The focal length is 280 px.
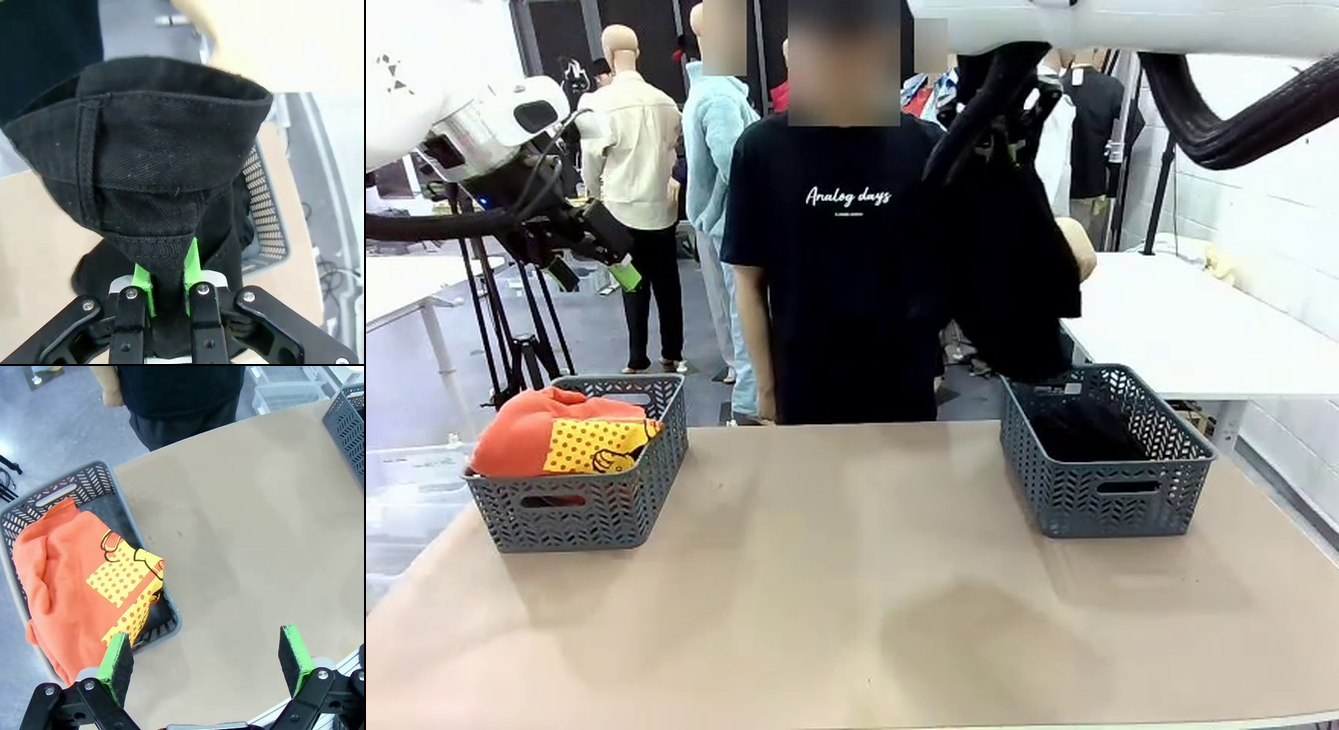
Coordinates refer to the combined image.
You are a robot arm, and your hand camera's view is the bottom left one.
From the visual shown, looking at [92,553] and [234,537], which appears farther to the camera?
[234,537]

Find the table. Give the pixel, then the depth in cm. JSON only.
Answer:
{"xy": [265, 541], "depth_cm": 53.8}

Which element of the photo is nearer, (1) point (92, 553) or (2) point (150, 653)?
(1) point (92, 553)

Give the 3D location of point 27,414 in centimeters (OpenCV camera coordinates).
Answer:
(-109.0, -91.2, 153.4)

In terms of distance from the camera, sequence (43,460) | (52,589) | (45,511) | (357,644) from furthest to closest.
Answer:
(43,460), (357,644), (45,511), (52,589)

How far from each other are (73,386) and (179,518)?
1688 millimetres

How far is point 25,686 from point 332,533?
1623 millimetres

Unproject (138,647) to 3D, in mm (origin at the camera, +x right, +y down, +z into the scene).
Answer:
(-66, 146, 383)

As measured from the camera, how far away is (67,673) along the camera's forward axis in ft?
0.976

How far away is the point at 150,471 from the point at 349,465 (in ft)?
1.611

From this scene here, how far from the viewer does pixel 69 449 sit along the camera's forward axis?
1493 mm

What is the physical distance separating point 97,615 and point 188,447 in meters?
0.400

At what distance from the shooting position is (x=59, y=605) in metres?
0.330

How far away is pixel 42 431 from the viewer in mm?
1512

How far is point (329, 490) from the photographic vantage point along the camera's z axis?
0.567m

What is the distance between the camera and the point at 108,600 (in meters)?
0.349

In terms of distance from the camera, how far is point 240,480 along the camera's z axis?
1.834 ft

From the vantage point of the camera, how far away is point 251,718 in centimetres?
47.5
